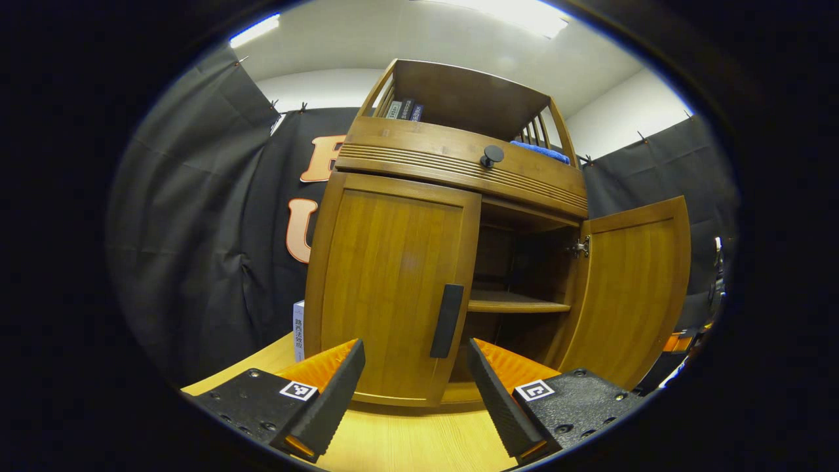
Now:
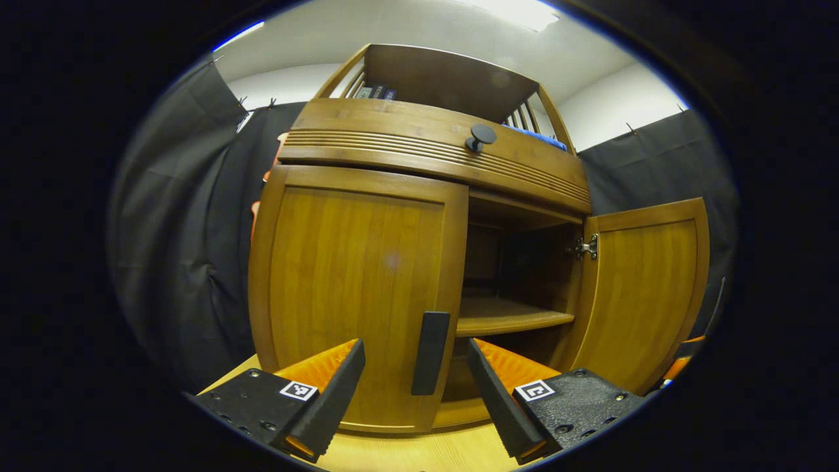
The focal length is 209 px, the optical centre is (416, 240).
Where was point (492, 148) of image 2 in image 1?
[501, 164]
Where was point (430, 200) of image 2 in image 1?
[452, 204]
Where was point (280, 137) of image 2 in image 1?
[316, 142]
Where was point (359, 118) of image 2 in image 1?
[398, 138]
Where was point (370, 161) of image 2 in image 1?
[406, 173]
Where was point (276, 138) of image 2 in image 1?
[311, 142]
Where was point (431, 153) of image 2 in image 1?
[452, 167]
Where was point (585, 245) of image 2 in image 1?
[580, 245]
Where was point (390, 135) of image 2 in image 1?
[421, 153]
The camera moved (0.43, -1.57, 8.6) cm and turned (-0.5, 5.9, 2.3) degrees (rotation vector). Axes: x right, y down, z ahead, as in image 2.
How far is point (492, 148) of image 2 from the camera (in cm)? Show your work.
Same point in image 1: (501, 164)
Lens distortion: too large to triangulate
Depth ~ 24.7 cm
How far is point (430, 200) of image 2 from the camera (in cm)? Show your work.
Same point in image 1: (452, 204)
Lens distortion: small
Corrected for the turn = (452, 204) rotated by (0.5, -5.9, -2.3) degrees = (429, 202)
Parallax in y = 202 - 200 = 2 px, too small to triangulate
Depth ~ 22.7 cm
